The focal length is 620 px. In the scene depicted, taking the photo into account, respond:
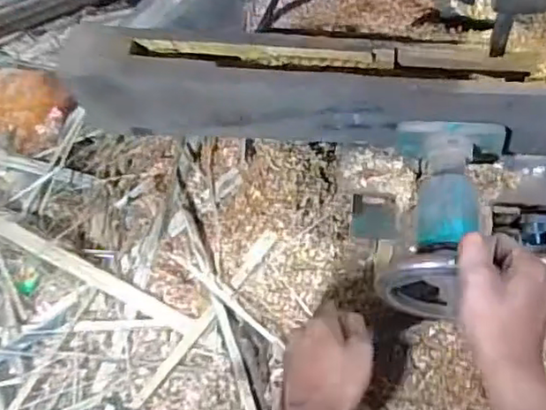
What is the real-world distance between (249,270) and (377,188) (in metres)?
0.231

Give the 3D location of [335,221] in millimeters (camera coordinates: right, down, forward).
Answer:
(79, 19, 765)

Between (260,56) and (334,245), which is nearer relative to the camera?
(260,56)

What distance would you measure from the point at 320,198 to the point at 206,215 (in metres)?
0.148

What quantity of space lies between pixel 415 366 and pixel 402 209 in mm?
216

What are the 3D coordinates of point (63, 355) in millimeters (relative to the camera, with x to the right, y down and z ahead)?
(-247, 179, 831)

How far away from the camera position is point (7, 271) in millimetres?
876

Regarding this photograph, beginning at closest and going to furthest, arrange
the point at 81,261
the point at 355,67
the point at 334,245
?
the point at 355,67
the point at 334,245
the point at 81,261

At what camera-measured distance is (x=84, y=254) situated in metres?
0.863

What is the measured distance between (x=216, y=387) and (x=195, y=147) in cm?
29.9

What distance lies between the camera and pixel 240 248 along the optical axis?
79.5 cm

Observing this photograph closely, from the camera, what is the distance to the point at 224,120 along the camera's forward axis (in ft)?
2.061

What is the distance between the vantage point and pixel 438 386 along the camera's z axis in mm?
716

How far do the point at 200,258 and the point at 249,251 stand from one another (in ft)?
0.210

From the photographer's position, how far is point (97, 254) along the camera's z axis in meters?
0.860

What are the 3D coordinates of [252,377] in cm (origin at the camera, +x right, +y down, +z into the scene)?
(-1.9, 20.3, 77.8)

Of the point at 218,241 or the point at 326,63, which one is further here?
the point at 218,241

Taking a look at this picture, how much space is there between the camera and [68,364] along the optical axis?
82.8 cm

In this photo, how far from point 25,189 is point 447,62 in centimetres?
59.5

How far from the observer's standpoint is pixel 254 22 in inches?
37.15

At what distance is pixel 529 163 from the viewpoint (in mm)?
611

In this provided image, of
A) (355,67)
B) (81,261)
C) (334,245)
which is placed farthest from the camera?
(81,261)
